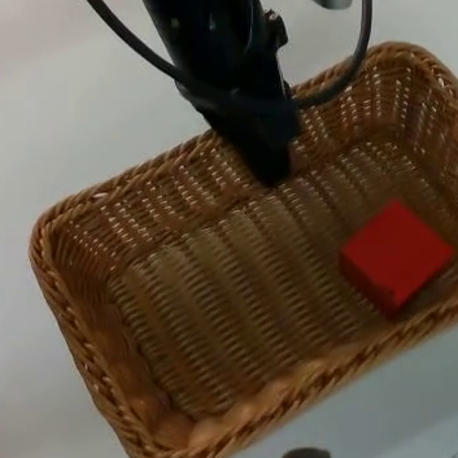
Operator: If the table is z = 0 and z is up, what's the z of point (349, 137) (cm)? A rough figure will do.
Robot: roughly 2 cm
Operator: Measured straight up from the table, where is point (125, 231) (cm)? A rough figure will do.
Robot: roughly 3 cm
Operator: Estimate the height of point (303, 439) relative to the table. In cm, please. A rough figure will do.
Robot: roughly 0 cm
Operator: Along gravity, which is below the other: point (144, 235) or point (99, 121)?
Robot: point (99, 121)
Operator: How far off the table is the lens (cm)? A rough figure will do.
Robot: roughly 49 cm
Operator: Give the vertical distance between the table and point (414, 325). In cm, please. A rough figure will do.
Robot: roughly 6 cm
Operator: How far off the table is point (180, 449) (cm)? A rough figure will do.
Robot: roughly 5 cm
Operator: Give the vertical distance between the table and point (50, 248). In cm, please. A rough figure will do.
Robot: roughly 6 cm
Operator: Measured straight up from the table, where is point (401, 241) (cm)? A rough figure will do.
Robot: roughly 7 cm
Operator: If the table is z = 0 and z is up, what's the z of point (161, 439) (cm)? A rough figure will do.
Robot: roughly 5 cm
